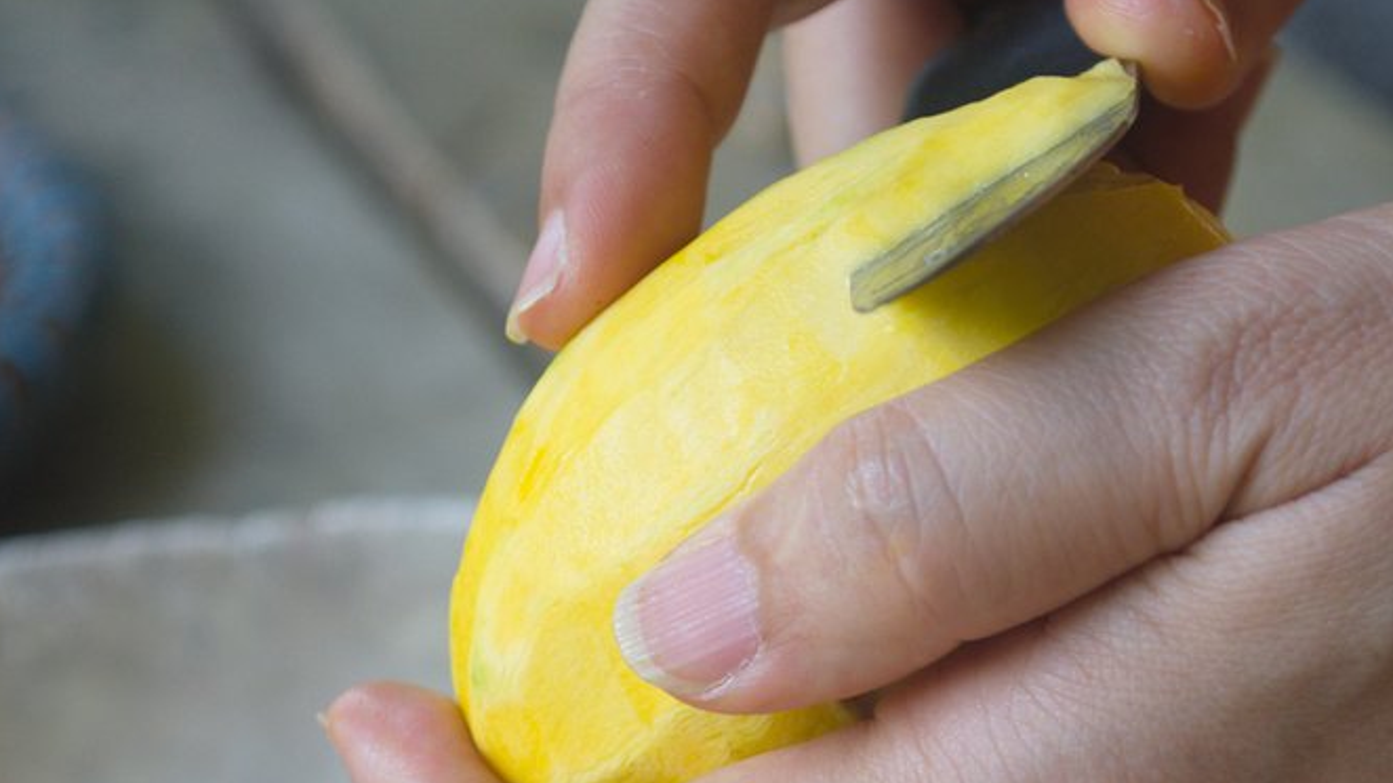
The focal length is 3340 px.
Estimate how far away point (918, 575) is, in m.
0.30
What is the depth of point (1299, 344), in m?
0.30
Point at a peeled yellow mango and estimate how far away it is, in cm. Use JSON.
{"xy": [750, 417], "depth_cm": 32.3}
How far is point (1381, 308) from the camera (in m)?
0.30
